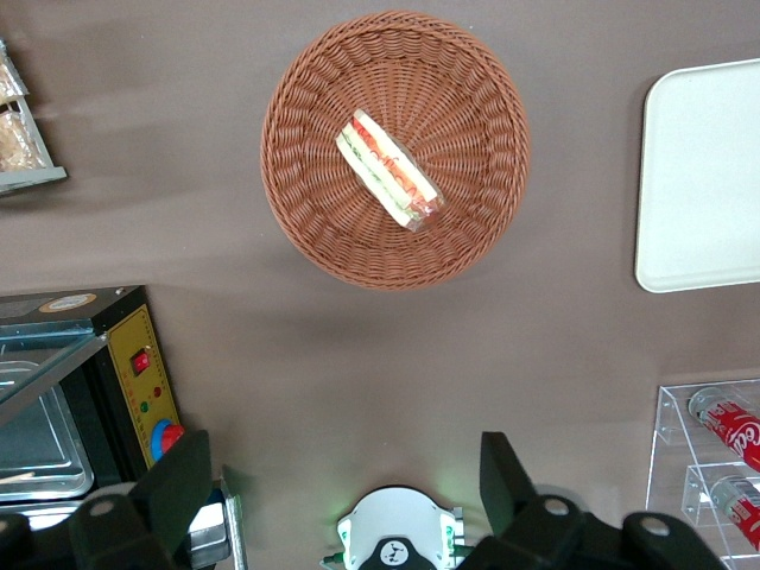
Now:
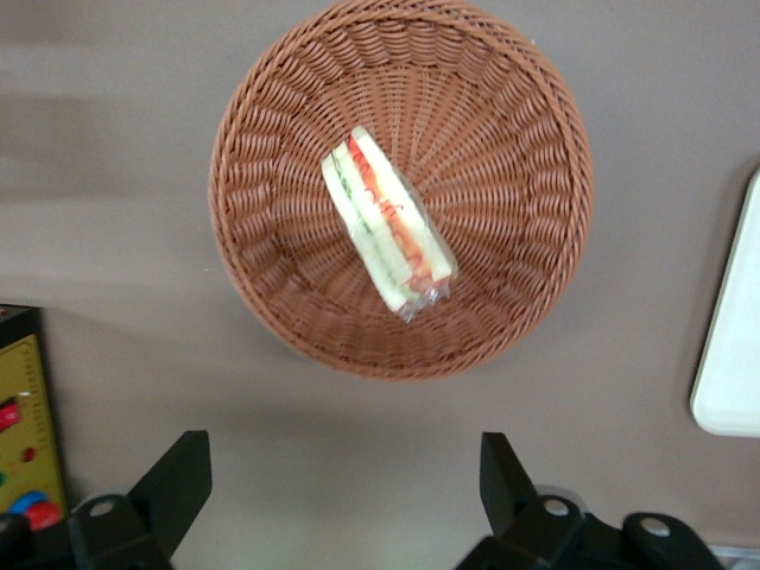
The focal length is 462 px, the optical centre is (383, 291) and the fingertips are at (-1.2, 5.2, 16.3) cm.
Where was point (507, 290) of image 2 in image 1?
[482, 210]
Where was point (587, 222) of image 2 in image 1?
[528, 149]
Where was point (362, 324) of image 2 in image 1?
[383, 253]
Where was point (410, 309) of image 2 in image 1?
[414, 223]
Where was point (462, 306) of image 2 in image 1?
[453, 228]
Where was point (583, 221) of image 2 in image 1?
[525, 149]
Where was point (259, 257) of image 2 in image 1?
[302, 215]
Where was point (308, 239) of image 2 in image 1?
[333, 198]
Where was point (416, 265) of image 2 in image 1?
[413, 194]
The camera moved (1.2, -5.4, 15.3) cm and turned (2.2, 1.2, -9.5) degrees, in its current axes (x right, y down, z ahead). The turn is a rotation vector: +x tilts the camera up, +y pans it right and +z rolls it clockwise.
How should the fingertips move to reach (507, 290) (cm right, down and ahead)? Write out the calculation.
Match in image 1: (482, 210)
Lens distortion: small
With the camera's turn undone = (482, 210) rotated by (-2.2, -1.2, 9.5) degrees = (482, 245)
Parallax in y = 245 - 290 = -45 px
Pixels from centre = 245 - 291 = -46 px
Depth = (focal length · move down - pixels from centre · move ahead) / parallax = (462 · (-5.4) - (-46) · 15.3) / (-45) = (-2494.8 - (-703.8)) / (-45) = -1791 / (-45) = 39.8 cm
Right of the camera = (x - centre x) · depth / focal length = (507 - 383) · 39.8 / 462 = 10.7 cm
Down from the camera = (y - centre y) · depth / focal length = (290 - 291) · 39.8 / 462 = -0.1 cm
From the fingertips = (right, down, depth) - fingertips = (10.7, -0.1, 39.8) - (-1.2, 5.2, 16.3) = (11.9, -5.3, 23.5) cm
If I closed now, would that point be between the fingertips? no
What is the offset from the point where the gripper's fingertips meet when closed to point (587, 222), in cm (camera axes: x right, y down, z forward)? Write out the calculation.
Match in image 1: (528, 149)
Lens distortion: small
With the camera's turn undone = (528, 149) rotated by (-2.2, -1.2, 9.5) degrees = (536, 194)
Parallax in x = 536 - 587 = -51 px
Pixels from centre = 536 - 383 = 153 px
Depth = (focal length · move right - pixels from centre · move ahead) / parallax = (462 · 1.2 - 153 · 15.3) / (-51) = (554.4 - 2340.9) / (-51) = -1786.5 / (-51) = 35.0 cm
Right of the camera = (x - centre x) · depth / focal length = (587 - 383) · 35.0 / 462 = 15.5 cm
Down from the camera = (y - centre y) · depth / focal length = (222 - 291) · 35.0 / 462 = -5.2 cm
From the fingertips = (right, down, depth) - fingertips = (15.5, -5.2, 35.0) - (-1.2, 5.2, 16.3) = (16.7, -10.4, 18.7) cm
If I closed now, would that point be between the fingertips? no
